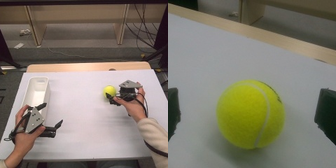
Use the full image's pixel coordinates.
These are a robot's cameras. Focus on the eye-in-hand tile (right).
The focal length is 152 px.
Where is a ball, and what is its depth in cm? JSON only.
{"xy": [250, 113], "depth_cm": 12.4}
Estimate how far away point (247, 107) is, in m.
0.125
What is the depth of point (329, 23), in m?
2.086
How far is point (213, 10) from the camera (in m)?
2.229
